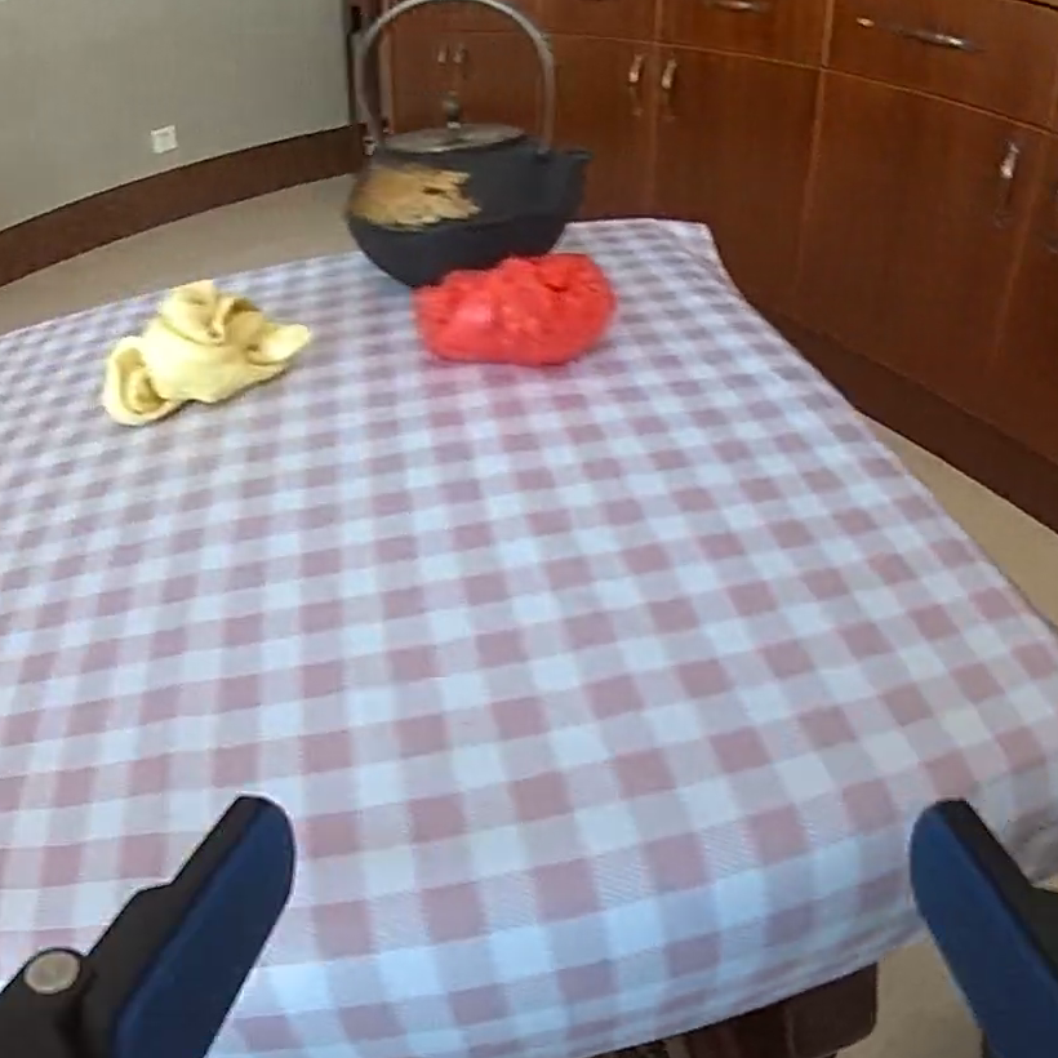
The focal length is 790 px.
Pretend the robot grabs the long wooden sideboard at 1004,212 and brings it to the crumpled yellow wad at 200,350. Does the gripper carry it left or right in the frame? left
Relative to the black iron kettle at 469,205, which way is the long wooden sideboard at 1004,212 in the photo: right or left? right
In relation to the crumpled red bag at 516,311, is the long wooden sideboard at 1004,212 right or left in the image? right
From the camera's point of view, does the crumpled yellow wad at 200,350 need to move closer or farther to get to the long wooden sideboard at 1004,212? farther
which direction in depth does the long wooden sideboard at 1004,212 travel to get to the crumpled red bag at 516,311: farther from the camera or closer to it? closer
